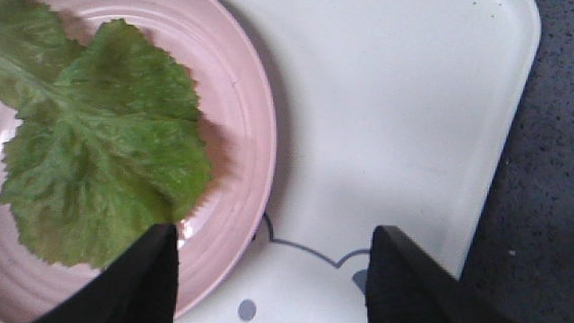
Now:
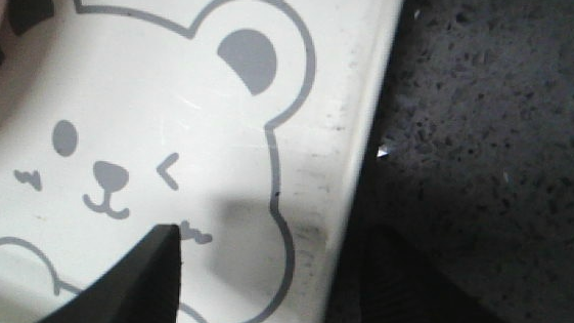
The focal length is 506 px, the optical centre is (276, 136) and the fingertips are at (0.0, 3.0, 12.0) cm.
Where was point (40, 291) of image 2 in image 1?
out of view
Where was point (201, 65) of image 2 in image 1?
[341, 283]
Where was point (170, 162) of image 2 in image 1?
out of view
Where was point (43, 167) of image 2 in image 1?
out of view
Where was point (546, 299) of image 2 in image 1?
out of view
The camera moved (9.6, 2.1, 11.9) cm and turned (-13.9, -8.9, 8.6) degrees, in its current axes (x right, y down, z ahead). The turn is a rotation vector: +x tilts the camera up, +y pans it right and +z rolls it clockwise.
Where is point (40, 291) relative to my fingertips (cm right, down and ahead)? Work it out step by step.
Match in image 1: out of view, so can't triangulate
Depth by eye ≈ 15.7 cm
Right of the camera = (x − centre x) × depth ÷ focal length = (40 − 276) × 15.7 ÷ 506 = -7.3 cm
Down from the camera = (y − centre y) × depth ÷ focal length = (291 − 136) × 15.7 ÷ 506 = 4.8 cm
From the fingertips = (right, down, depth) − fingertips = (-7.3, 4.8, 15.7) − (0.0, 3.0, 12.0) = (-7.3, 1.8, 3.7) cm
If I closed now, would that point be between the fingertips? no
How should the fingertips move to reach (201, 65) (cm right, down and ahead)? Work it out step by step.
Match in image 1: (341, 283)
Lens distortion: small
Without the rotation = (341, 283) rotated by (13.9, 8.9, -8.6) degrees = (432, 142)
Disparity in x = 432 − 201 = 231 px
Pixels from centre = 432 − 276 = 156 px
Depth = (focal length × move right − pixels from centre × move ahead) ÷ disparity = (506 × 9.6 − 156 × 11.9) ÷ 231 = (4857.6 − 1856.4) ÷ 231 = 3001.2 ÷ 231 = 13.0 cm
Right of the camera = (x − centre x) × depth ÷ focal length = (201 − 276) × 13.0 ÷ 506 = -1.9 cm
Down from the camera = (y − centre y) × depth ÷ focal length = (65 − 136) × 13.0 ÷ 506 = -1.8 cm
From the fingertips = (right, down, depth) − fingertips = (-1.9, -1.8, 13.0) − (0.0, 3.0, 12.0) = (-1.9, -4.8, 1.0) cm
If I closed now, would that point be between the fingertips? no
